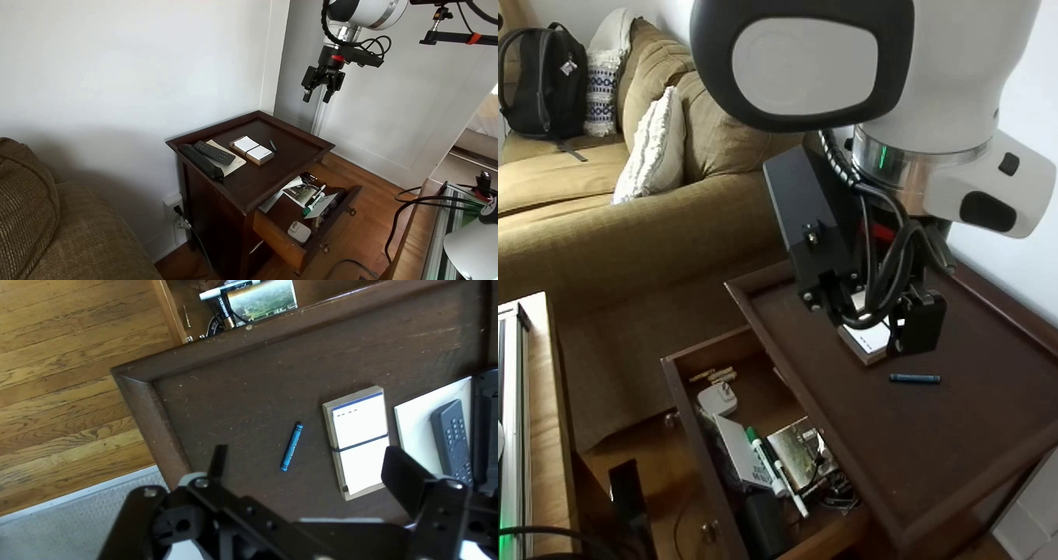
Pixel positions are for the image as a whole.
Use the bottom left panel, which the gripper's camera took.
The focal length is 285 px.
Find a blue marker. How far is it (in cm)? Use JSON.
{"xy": [291, 447], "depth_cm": 40.6}
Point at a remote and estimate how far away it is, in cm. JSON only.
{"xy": [451, 435], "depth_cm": 41.5}
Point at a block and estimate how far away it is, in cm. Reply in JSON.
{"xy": [332, 433], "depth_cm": 39.5}
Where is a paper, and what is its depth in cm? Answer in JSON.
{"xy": [362, 425], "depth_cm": 39.2}
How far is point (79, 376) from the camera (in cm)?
97.2
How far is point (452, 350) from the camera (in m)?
0.393
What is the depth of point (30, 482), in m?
1.091
